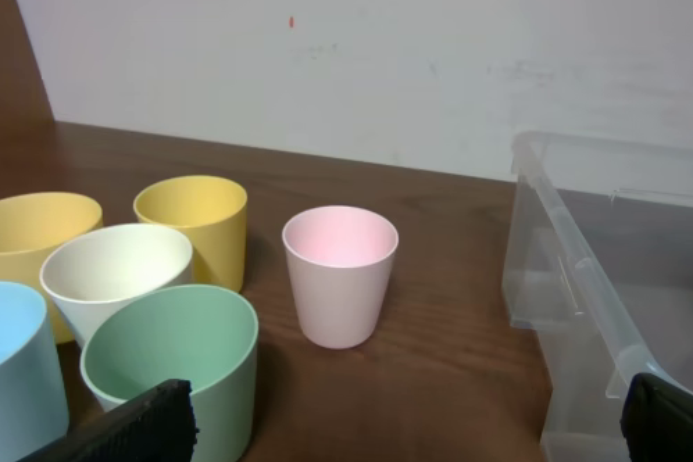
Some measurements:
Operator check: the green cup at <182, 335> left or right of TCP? left
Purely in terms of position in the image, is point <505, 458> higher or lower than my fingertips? lower
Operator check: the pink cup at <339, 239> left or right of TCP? left
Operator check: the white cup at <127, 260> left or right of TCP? left
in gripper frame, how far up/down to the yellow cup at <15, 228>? down: 5.4 centimetres
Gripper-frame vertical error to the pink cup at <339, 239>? down: 7.7 centimetres
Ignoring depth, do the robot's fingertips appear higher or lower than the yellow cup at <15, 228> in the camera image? lower
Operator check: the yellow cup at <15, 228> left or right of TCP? left
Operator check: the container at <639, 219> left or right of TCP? right
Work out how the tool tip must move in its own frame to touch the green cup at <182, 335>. left: 12.3 centimetres, then down: 8.8 centimetres, then forward: 13.4 centimetres
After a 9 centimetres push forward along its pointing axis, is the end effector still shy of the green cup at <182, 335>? yes
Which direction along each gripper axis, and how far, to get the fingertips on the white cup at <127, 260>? left: 17.8 centimetres, then down: 6.7 centimetres, then forward: 18.5 centimetres
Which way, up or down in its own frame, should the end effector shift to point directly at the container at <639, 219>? down
